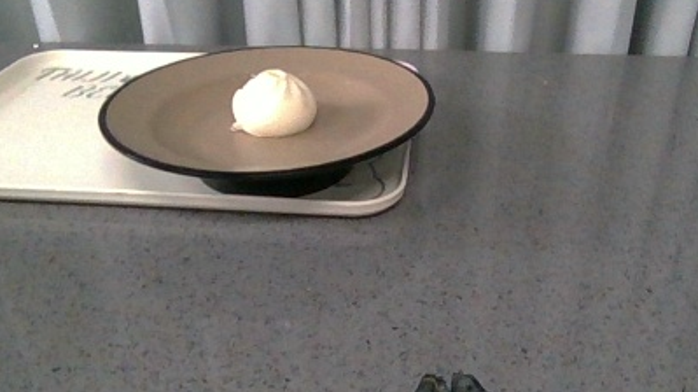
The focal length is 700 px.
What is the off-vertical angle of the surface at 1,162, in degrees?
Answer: approx. 89°
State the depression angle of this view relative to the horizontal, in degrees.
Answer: approx. 29°
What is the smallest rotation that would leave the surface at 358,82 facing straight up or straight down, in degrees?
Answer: approx. 24°
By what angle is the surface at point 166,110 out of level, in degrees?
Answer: approx. 24°
